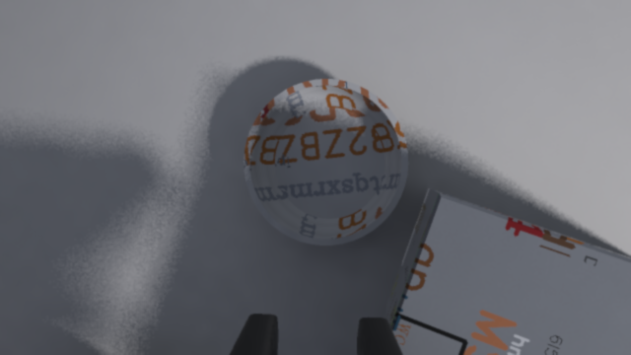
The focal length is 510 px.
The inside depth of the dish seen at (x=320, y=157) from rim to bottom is 1 cm.
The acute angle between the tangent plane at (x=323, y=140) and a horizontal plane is 0°.
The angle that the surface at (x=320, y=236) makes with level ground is 68°.
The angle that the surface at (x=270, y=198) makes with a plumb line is 29°.
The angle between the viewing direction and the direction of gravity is 10°.
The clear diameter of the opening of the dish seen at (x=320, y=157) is 5 cm.
